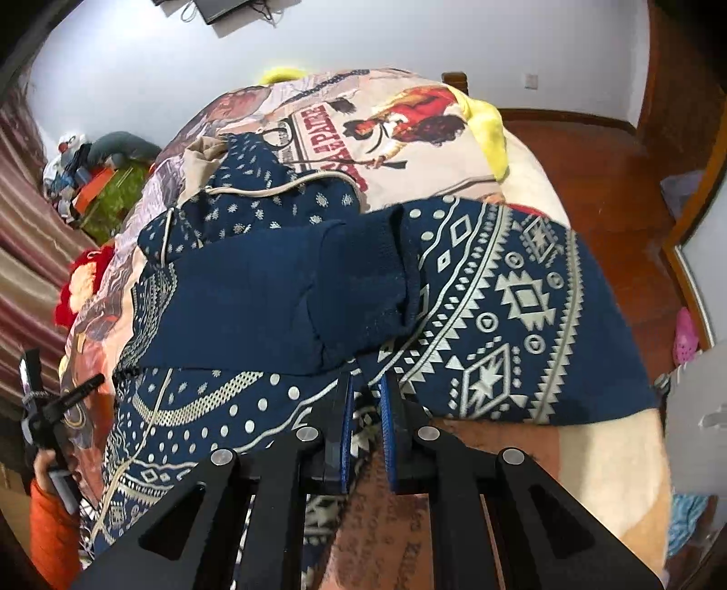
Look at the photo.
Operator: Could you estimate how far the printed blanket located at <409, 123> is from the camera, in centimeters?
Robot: 29.7 cm or so.
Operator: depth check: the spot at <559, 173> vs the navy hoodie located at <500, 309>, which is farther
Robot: The farther one is the spot at <559, 173>.
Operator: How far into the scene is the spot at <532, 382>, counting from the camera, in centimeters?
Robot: I'd estimate 12.3 cm.
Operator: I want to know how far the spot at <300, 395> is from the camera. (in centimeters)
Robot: Around 16.1 cm.
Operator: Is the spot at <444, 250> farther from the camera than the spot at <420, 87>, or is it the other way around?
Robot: That's the spot at <420, 87>.
